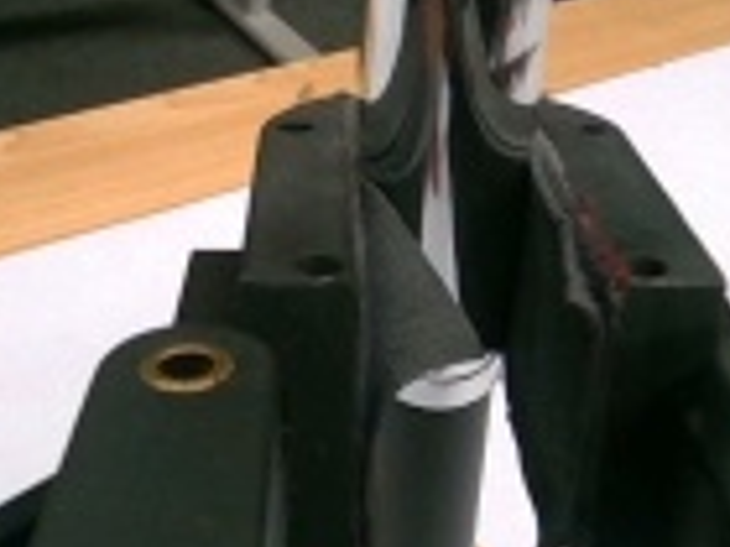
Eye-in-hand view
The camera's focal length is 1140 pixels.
The picture puts the brush at pixel <461, 39> at a depth of 0.08 m.
Going straight from point <122, 132> to point <299, 325> covers 0.40 m.
Looking through the camera, point <122, 132> is about 0.46 m away.
